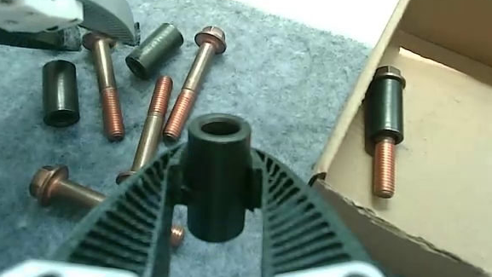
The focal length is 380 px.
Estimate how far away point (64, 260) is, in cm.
7.6
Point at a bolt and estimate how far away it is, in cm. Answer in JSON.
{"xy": [210, 39], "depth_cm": 23.4}
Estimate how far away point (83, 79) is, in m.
0.227
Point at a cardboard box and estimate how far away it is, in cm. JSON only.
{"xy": [426, 33], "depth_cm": 25.6}
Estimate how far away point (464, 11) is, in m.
0.232
